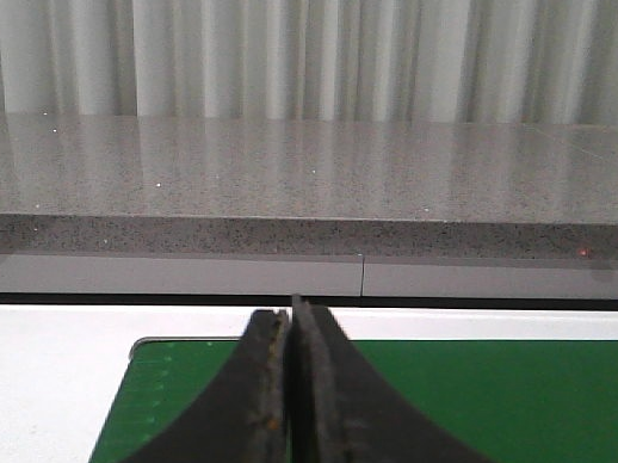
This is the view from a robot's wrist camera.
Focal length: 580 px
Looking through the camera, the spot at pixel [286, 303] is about 609 mm away.
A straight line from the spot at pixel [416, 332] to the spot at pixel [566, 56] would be 823 mm long.
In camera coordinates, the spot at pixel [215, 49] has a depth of 1097 mm.
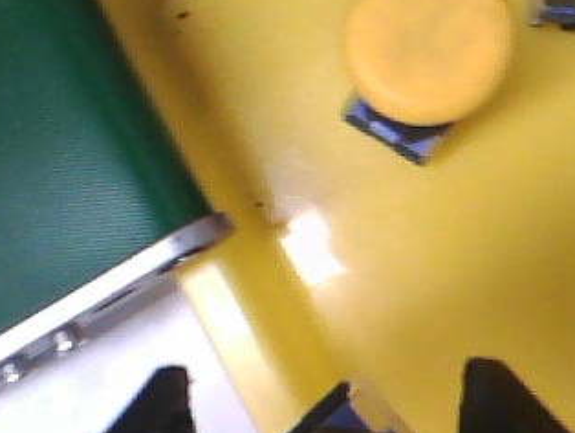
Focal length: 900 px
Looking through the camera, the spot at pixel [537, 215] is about 264 mm away.
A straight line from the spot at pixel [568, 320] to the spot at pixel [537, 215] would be 32 mm long.
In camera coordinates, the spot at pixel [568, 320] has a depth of 262 mm.
